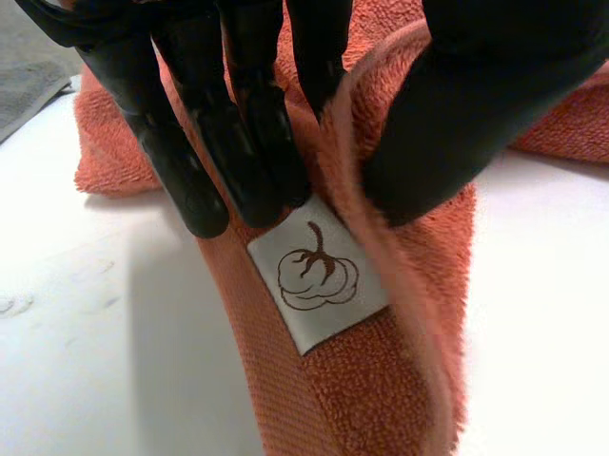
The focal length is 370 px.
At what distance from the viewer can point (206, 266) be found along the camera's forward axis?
0.488 feet

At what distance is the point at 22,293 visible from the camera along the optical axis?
6.17 inches

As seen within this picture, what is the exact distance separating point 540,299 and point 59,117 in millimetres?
433

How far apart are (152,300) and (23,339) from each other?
48 millimetres

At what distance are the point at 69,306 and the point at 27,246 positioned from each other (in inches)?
2.63

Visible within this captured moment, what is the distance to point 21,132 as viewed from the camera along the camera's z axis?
0.35m

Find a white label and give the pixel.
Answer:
[319,286]

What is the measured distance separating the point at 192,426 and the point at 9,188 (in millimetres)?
241

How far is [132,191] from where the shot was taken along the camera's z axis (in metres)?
0.20

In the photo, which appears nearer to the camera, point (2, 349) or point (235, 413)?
point (235, 413)

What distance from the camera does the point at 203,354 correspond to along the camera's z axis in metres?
0.12

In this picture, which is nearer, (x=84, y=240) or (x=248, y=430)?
(x=248, y=430)

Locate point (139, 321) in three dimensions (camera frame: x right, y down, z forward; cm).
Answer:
(-5.9, 3.2, 13.3)

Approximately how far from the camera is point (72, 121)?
1.163ft

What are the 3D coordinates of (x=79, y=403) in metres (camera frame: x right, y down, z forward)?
(-0.068, 0.052, 0.112)

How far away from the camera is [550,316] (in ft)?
0.43

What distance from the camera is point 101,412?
10.9 centimetres

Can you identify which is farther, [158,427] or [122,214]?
[122,214]
